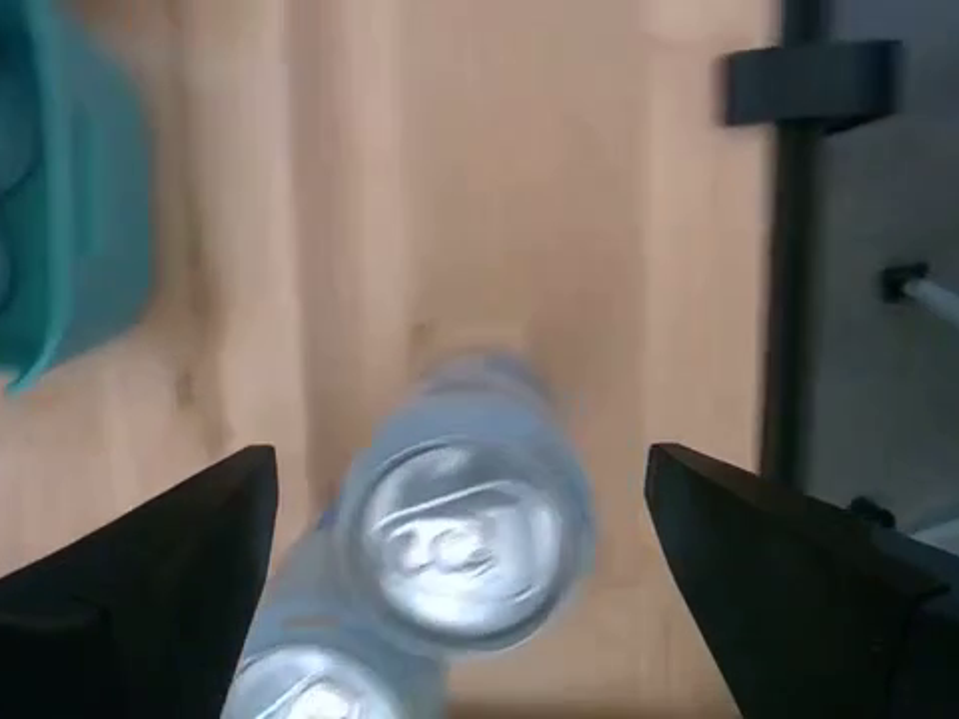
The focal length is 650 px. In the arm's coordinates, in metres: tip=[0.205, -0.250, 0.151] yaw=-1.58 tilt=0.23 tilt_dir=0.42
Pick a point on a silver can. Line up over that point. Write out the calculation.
Silver can: at (464, 532)
Where the gripper would land: (470, 420)
Offset right in the image ≈ -0.001 m
Offset up in the image ≈ -0.026 m
Image right, in the arm's axes = (cos(yaw), sin(yaw)) = (cos(-1.58), sin(-1.58)) = (-0.009, -1.000)
Image up, in the arm's axes = (-sin(yaw), cos(yaw)) = (1.000, -0.009)
Move = offset right · image right + offset up · image up = -0.001 · (-0.009, -1.000) + (-0.026) · (1.000, -0.009) = (-0.026, 0.001) m
New position = tip + move = (0.205, -0.250) + (-0.026, 0.001) = (0.179, -0.249) m
Length of the move = √((-0.026)² + 0.001²) = 0.026 m
Lined up to begin with (within 0.02 m)? 0.026 ≥ 0.02, so no
